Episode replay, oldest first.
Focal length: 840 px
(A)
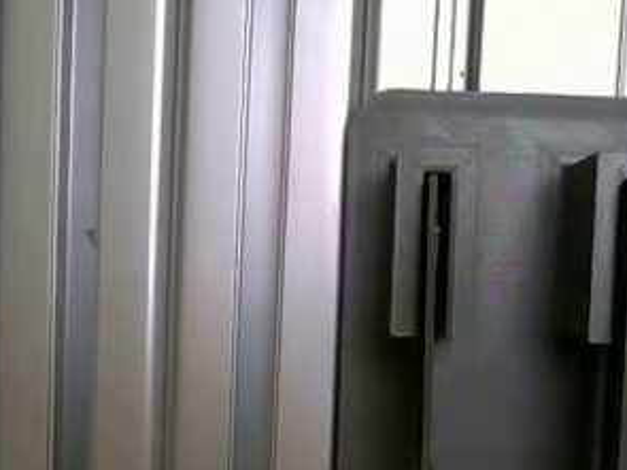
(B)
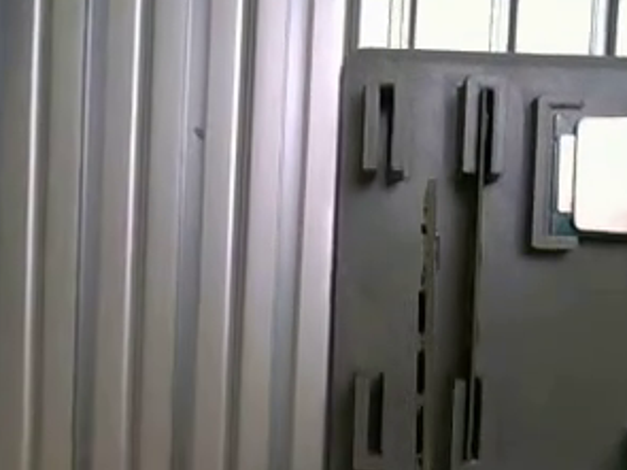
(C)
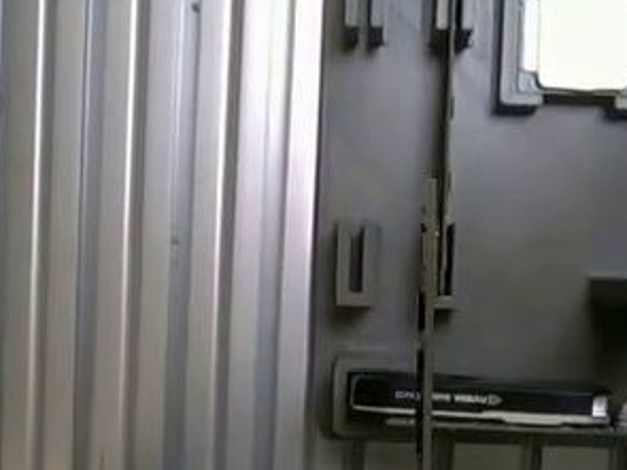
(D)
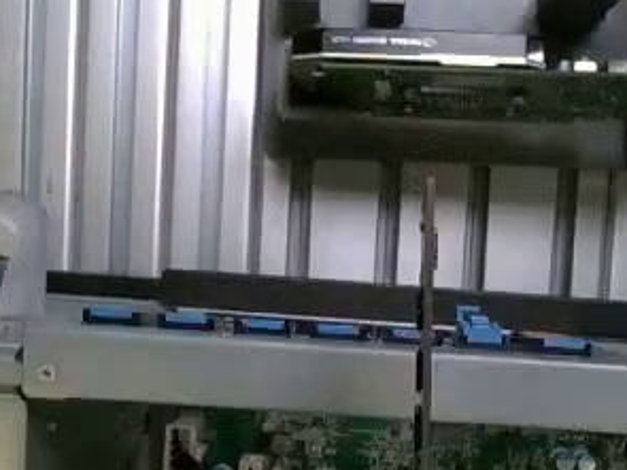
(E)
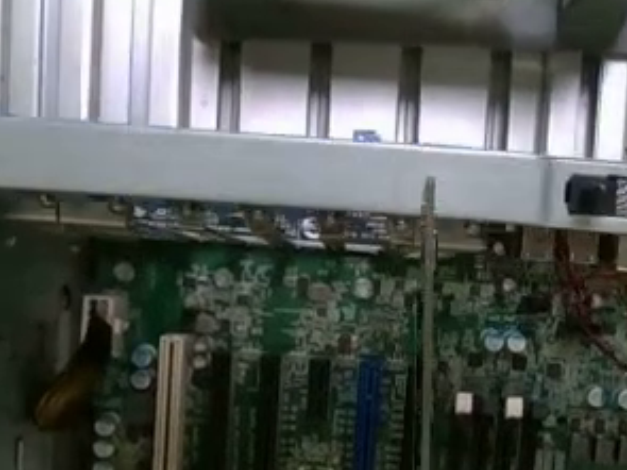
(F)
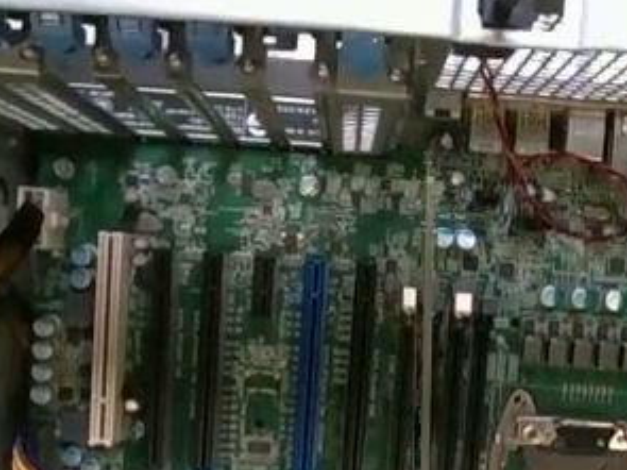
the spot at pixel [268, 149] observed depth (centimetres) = 35.1
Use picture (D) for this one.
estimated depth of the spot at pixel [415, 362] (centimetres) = 20.0
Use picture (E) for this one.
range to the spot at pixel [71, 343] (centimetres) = 34.9
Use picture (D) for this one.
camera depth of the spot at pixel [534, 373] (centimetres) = 20.0
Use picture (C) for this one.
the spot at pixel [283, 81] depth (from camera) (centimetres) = 37.2
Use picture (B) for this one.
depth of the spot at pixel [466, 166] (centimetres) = 30.6
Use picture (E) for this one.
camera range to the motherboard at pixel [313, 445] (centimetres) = 34.8
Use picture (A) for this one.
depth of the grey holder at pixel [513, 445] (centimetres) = 17.3
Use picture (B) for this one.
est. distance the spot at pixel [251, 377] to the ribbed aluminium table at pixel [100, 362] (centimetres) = 6.1
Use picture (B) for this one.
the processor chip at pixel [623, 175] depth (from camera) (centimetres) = 31.2
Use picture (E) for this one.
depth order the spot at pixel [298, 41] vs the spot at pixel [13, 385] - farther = spot at pixel [298, 41]
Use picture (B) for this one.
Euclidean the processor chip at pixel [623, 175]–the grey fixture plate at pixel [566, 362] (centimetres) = 7.4
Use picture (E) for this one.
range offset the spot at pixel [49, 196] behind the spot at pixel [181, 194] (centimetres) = 4.4
